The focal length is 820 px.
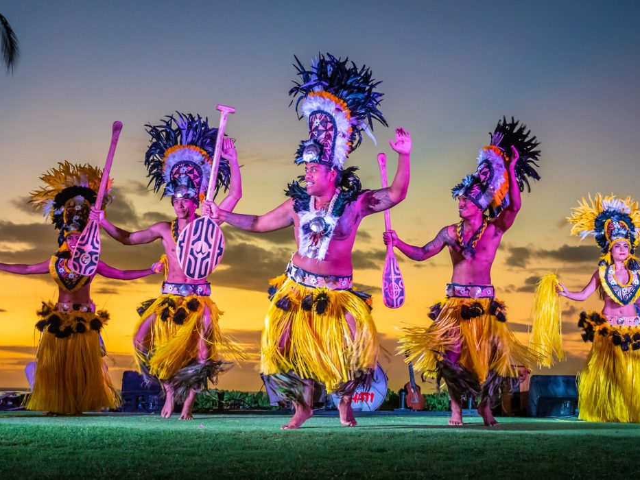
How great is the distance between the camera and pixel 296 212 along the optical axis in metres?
5.60

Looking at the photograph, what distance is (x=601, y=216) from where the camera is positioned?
299 inches

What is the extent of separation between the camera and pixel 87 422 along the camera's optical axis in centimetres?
573

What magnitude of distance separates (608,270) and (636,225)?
20.4 inches

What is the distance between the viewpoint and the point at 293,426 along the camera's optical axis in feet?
16.8

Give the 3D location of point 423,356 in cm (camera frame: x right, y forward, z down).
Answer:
(74, 588, 83)

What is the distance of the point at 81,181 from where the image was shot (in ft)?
23.8

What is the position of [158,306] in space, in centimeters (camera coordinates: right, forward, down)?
(-132, 674, 54)

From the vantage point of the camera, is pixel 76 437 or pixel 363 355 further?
pixel 363 355

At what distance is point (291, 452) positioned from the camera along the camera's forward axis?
3.83 metres

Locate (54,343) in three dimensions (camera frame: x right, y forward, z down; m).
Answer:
(-2.23, 6.92, 0.87)

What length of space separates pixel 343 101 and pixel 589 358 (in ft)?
11.6

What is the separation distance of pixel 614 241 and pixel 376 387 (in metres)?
2.67

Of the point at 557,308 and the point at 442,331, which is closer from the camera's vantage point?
the point at 442,331

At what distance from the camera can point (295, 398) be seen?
5209mm

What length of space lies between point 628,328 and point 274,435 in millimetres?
4049

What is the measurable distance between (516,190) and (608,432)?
1922 mm

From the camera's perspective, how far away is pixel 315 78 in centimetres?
570

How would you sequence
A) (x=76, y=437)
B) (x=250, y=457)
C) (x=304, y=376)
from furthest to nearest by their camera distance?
(x=304, y=376), (x=76, y=437), (x=250, y=457)

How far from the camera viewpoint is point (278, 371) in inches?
206

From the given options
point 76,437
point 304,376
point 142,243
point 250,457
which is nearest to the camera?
point 250,457

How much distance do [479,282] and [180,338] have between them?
2363 mm
